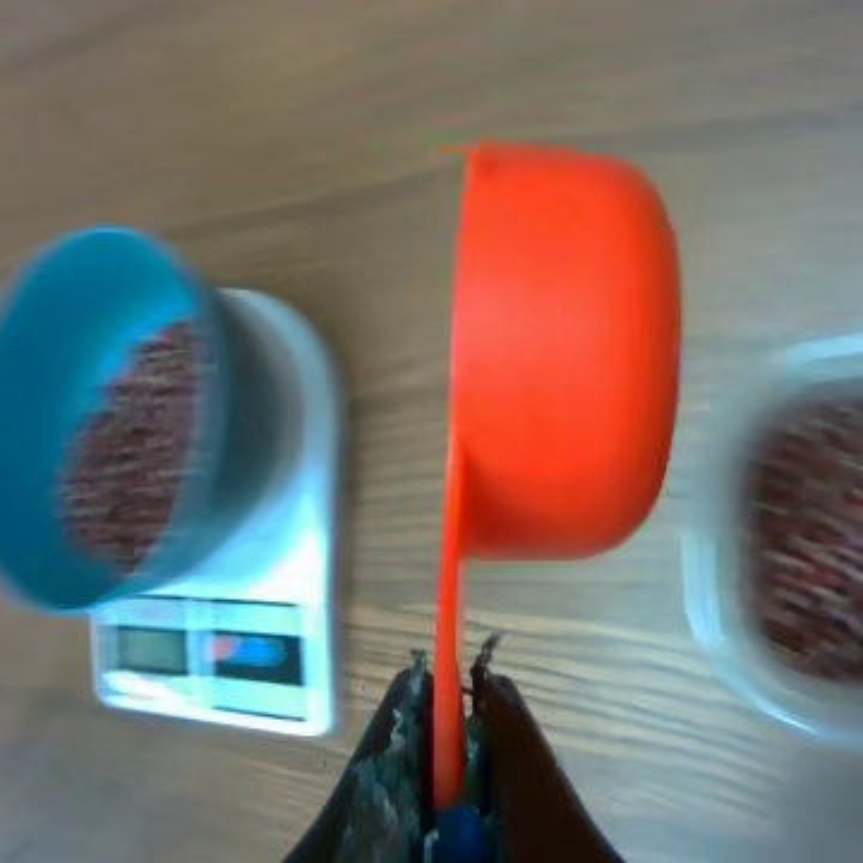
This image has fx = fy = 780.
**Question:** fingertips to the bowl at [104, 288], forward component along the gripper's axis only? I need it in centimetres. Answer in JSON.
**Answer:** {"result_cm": 30.2}

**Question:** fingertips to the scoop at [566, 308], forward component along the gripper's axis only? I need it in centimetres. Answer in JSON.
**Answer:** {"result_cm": 1.9}

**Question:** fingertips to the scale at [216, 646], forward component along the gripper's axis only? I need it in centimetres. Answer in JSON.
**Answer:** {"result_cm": 24.0}

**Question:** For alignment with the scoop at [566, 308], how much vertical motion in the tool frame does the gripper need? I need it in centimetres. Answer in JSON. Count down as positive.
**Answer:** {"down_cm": -4.5}

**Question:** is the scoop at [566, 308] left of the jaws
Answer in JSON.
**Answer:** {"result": false}

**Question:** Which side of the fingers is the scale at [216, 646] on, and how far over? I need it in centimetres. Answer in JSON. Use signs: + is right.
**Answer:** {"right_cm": -13.2}

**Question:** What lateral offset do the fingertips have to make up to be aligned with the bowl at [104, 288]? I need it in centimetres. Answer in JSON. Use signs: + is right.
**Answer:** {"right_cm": -18.4}

